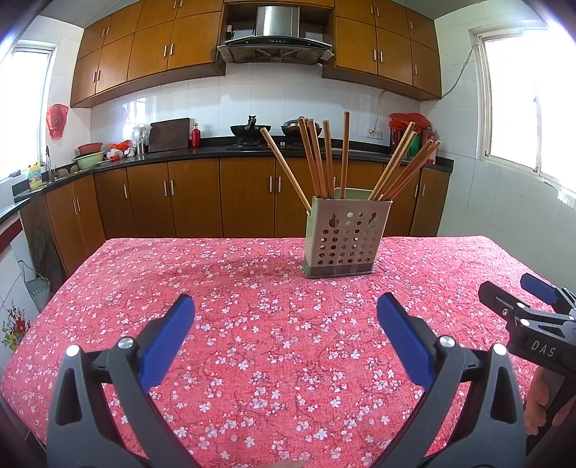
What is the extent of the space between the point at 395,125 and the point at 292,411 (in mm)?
2299

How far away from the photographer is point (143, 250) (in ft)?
1.379

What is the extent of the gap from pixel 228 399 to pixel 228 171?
1.423 metres

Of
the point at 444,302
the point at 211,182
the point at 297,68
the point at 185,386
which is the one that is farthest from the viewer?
the point at 297,68

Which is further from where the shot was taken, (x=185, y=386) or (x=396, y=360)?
(x=396, y=360)

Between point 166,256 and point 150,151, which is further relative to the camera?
point 150,151

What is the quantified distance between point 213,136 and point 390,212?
5.578 ft

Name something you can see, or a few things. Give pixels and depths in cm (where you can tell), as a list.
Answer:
- desk [252, 324]: 27.4 cm
- utensil holder [344, 238]: 35.6 cm
- chopsticks [329, 160]

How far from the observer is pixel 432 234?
1817 millimetres

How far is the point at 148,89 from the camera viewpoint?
5.003 feet

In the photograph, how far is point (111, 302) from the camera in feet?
0.859

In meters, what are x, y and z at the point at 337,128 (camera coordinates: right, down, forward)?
(0.489, -1.015, 1.900)

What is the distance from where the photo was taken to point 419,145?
174.7 cm

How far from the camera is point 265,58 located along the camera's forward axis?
1470mm

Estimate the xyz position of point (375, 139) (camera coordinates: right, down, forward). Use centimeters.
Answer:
(90.1, -96.8, 196.2)

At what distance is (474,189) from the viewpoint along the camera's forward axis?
4.251 ft

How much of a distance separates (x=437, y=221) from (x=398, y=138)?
0.890m

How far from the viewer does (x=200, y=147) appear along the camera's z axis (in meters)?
1.724
